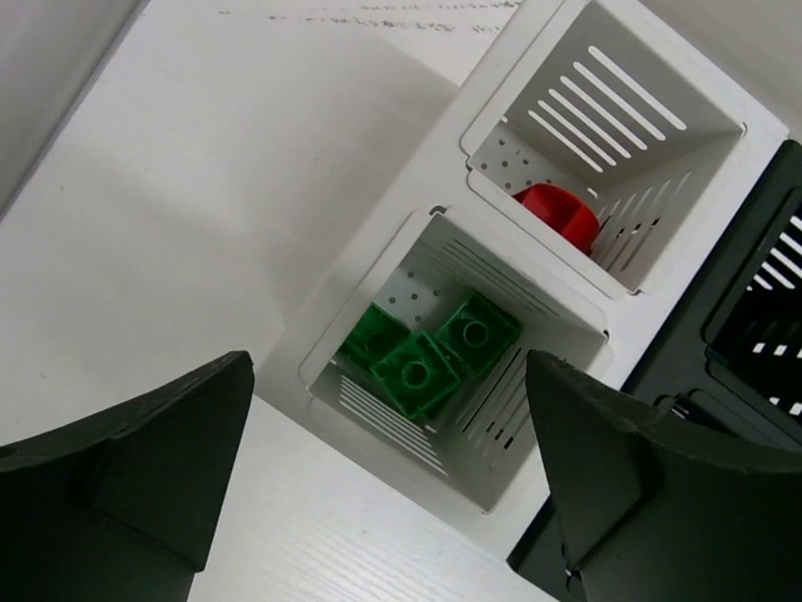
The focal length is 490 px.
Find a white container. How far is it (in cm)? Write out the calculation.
Pixel: (446, 226)
Opposite edges: (375, 473), (672, 33)
Size in pixels = √((672 - 375)² + (473 - 33)²) = 531 px
True size ≈ 18.5 cm
Distance = focal length · true size / size in pixels = 490 · 18.5 / 531 = 17.1 cm
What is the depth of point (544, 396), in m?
0.133
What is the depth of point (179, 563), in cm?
10.6
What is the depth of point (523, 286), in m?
0.179
